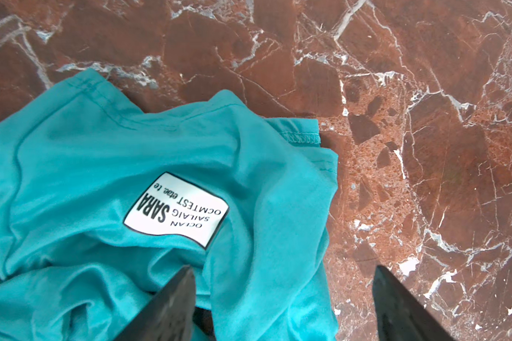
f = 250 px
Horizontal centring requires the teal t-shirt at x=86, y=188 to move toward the right.
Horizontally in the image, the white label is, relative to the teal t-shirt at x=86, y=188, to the right.
